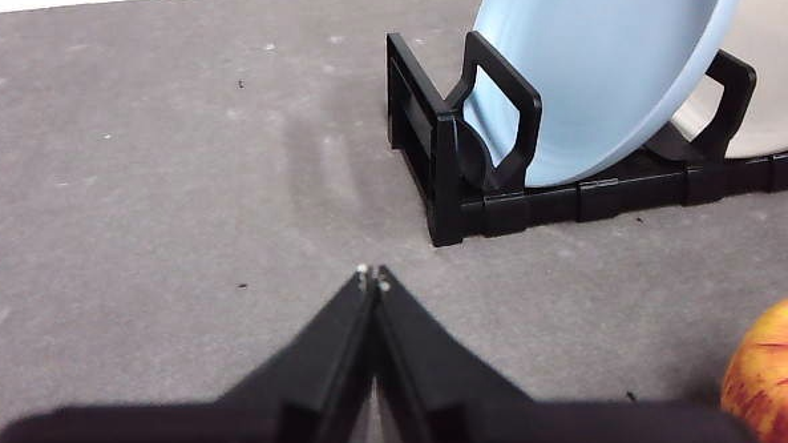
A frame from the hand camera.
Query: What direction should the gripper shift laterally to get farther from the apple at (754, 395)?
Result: Left
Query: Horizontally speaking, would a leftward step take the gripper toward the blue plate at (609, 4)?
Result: No
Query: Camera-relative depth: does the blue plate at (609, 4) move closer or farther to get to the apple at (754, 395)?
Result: Closer
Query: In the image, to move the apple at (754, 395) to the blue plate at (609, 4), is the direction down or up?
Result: Up
